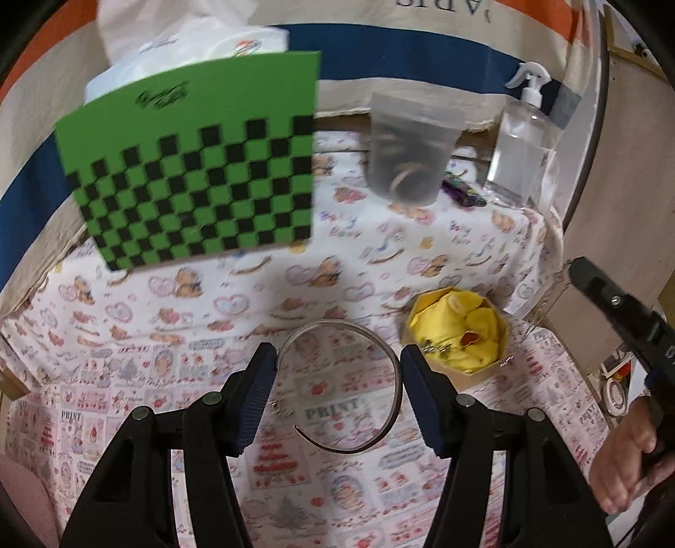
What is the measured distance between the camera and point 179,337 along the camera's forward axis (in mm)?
259

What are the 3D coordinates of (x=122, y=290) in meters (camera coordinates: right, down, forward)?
(-0.204, 0.009, 0.186)

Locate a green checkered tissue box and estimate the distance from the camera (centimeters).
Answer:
(198,177), 13.0 centimeters

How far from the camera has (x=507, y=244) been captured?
28.6 cm

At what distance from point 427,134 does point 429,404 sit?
0.678 ft

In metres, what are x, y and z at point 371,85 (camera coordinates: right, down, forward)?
(0.038, -0.209, 0.217)

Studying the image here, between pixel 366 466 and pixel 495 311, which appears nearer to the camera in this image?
pixel 366 466

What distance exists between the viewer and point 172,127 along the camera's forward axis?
102mm

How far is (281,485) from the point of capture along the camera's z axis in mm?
170

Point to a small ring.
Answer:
(281, 408)

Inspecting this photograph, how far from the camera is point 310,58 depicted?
3.88 inches

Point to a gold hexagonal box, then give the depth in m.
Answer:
(457, 337), 0.277 m

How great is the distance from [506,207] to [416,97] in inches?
6.87

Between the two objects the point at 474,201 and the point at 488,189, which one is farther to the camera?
the point at 488,189

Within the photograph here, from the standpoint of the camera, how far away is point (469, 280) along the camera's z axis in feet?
1.047

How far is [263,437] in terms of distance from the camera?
0.662 ft

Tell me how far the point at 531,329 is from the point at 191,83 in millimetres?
477

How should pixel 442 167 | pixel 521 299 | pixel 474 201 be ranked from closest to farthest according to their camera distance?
1. pixel 442 167
2. pixel 474 201
3. pixel 521 299

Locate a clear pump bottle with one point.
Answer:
[521, 143]

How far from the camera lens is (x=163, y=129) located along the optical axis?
10.1cm

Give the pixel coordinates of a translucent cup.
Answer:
(407, 155)

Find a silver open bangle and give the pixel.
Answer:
(382,342)

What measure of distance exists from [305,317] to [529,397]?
298mm
